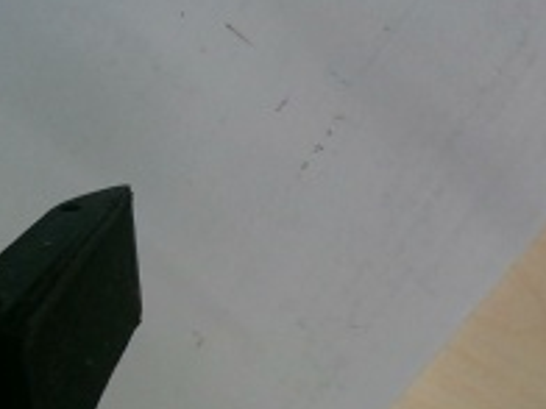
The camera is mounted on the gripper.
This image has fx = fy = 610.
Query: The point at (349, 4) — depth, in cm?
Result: I'd estimate 28.4 centimeters.
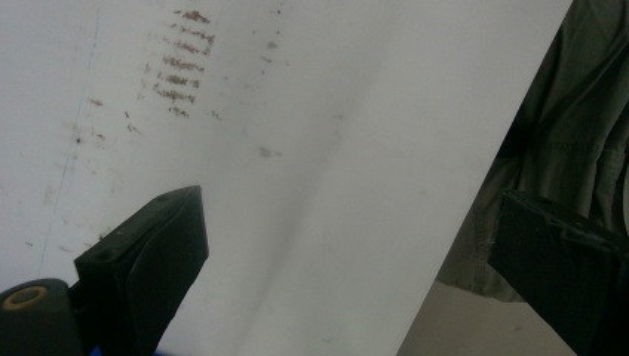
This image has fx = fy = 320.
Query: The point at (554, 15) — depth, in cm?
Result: I'd estimate 22.5 centimeters.
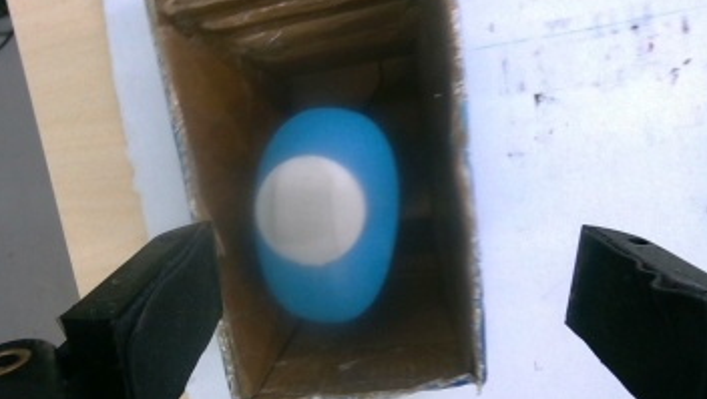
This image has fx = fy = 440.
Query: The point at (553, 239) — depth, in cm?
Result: I'd estimate 31.3 centimeters.
